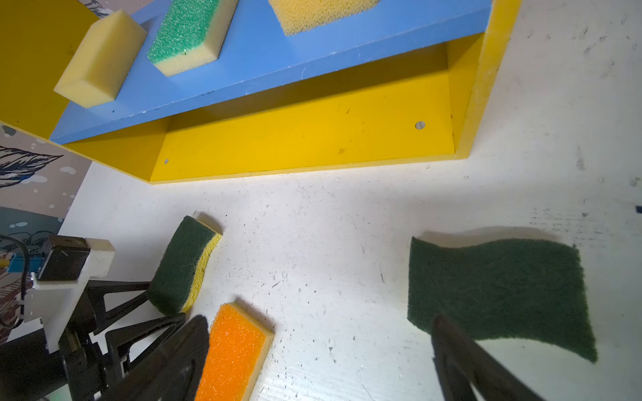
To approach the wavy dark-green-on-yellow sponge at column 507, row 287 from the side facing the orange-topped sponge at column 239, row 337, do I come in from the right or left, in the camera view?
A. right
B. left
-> B.
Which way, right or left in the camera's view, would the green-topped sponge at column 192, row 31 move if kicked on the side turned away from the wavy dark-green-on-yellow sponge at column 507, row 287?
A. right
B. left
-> A.
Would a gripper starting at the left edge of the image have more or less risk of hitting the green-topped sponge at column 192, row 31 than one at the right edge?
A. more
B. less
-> A.
